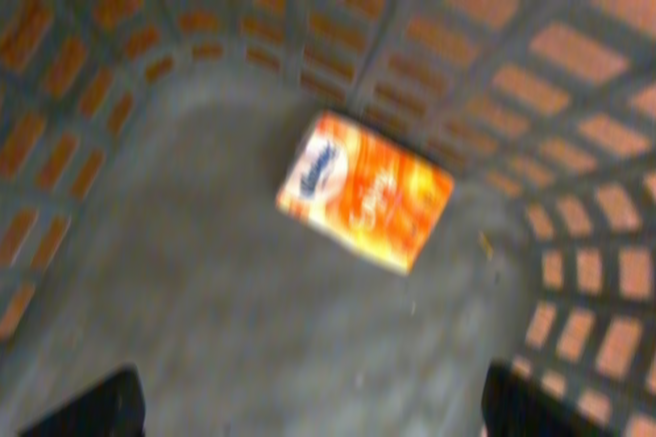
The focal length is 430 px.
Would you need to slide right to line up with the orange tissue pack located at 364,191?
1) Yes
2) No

1

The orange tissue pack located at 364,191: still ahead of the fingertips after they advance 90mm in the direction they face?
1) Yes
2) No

1

